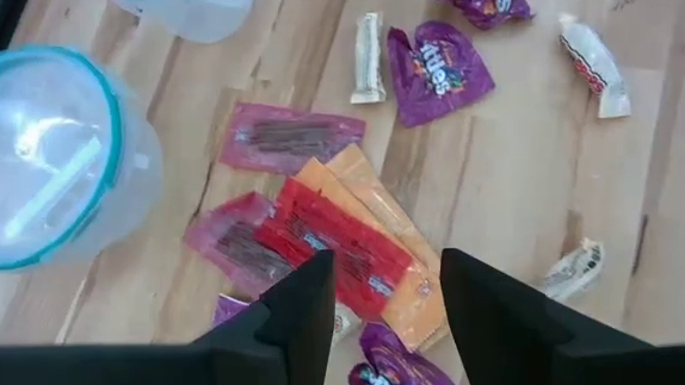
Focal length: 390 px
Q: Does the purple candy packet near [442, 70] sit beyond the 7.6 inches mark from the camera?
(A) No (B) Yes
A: B
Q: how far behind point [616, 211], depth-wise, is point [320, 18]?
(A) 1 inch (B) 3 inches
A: B
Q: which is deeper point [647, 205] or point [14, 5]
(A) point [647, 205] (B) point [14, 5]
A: B
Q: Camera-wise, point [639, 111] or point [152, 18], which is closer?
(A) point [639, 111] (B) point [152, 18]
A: A
